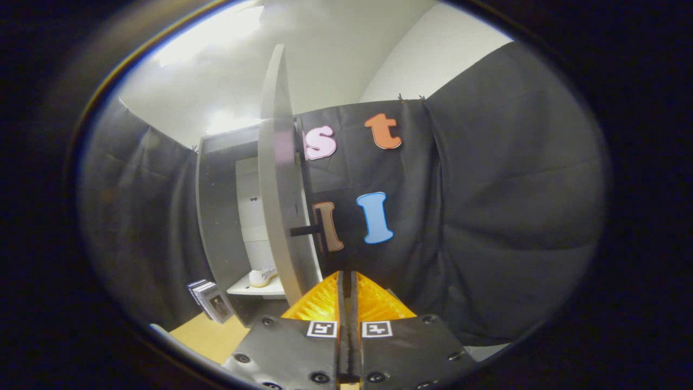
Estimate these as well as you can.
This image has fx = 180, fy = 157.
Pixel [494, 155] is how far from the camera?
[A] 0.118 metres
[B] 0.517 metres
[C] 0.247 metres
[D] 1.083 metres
B
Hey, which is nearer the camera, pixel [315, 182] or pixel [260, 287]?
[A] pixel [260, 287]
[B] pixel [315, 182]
A
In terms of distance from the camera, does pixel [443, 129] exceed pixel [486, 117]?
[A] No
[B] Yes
B
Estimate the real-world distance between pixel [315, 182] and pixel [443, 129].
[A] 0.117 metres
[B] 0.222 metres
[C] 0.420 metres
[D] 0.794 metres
D
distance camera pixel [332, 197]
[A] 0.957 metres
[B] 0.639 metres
A
